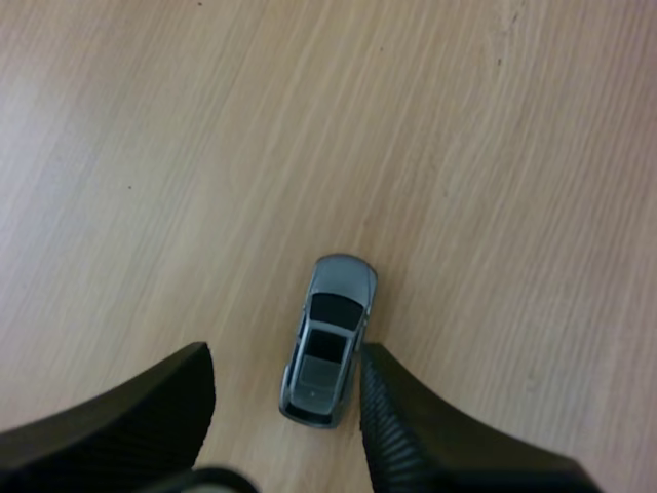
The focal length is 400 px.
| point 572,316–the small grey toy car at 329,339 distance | 10 cm |
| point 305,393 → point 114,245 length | 11 cm |
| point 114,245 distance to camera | 19 cm |
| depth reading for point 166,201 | 19 cm |
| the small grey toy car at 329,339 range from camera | 15 cm |
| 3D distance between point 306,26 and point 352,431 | 19 cm |
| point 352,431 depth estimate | 16 cm |
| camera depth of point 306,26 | 19 cm |
